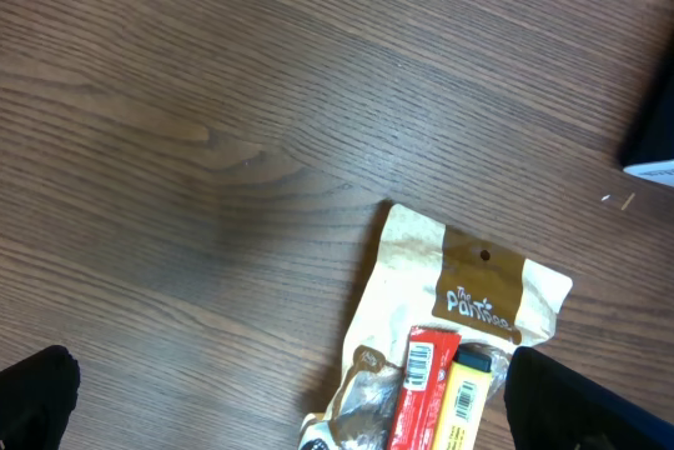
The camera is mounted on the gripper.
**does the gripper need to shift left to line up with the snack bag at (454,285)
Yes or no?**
No.

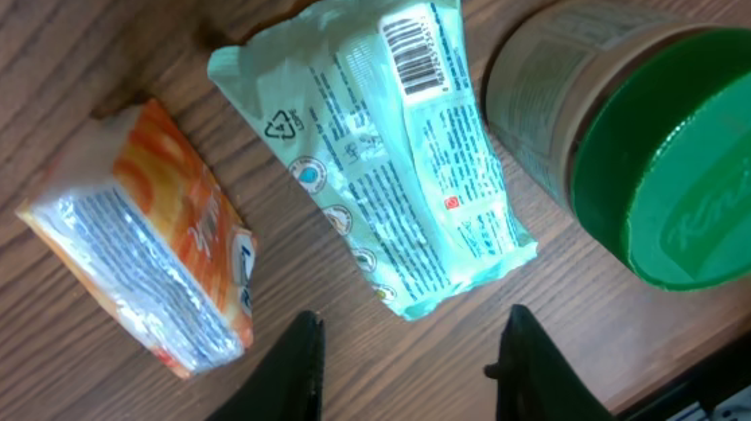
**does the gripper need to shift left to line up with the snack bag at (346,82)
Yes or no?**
Yes.

